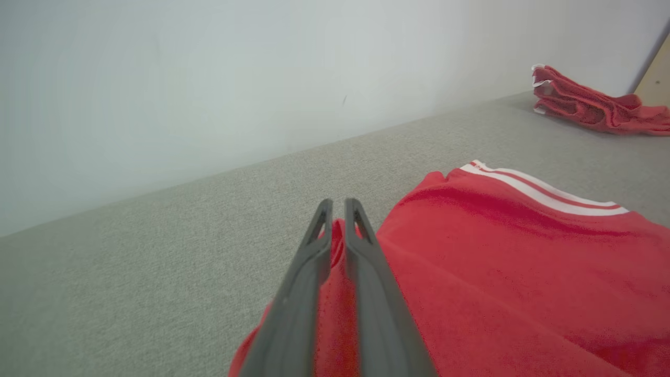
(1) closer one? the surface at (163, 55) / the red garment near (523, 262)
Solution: The red garment near (523, 262).
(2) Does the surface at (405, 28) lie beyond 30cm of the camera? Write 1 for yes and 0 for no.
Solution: 1
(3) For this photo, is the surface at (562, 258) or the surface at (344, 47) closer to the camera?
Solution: The surface at (562, 258).
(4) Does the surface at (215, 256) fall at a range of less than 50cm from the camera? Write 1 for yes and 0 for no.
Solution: 1
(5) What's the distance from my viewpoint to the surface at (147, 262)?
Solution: 21cm.
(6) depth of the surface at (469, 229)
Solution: 20cm.
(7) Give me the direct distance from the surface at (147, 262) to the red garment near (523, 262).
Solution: 29cm.
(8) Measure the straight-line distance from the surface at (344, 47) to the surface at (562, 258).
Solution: 42cm.
